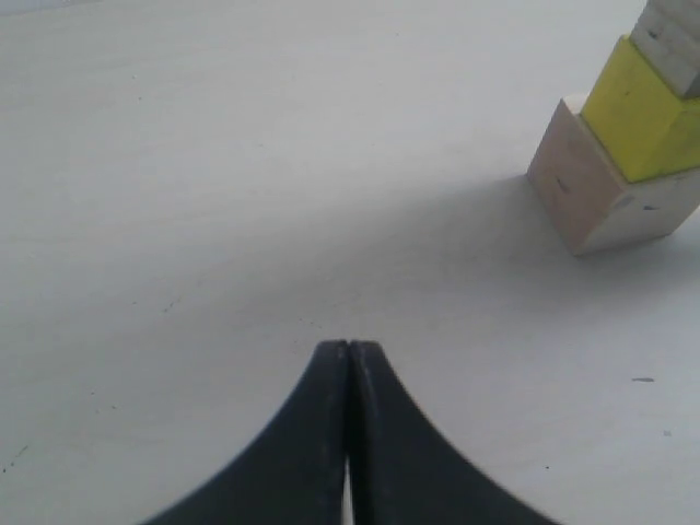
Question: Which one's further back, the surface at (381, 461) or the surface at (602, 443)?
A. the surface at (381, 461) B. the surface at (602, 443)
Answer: B. the surface at (602, 443)

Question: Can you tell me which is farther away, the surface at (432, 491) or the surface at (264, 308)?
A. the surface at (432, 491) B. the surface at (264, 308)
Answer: B. the surface at (264, 308)

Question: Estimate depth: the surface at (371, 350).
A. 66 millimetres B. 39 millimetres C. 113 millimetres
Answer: C. 113 millimetres

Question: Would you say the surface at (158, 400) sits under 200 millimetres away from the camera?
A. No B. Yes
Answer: A. No

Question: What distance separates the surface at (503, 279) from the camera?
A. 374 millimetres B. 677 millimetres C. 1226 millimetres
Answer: A. 374 millimetres

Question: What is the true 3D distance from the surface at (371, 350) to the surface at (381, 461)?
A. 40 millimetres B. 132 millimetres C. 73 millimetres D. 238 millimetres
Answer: A. 40 millimetres

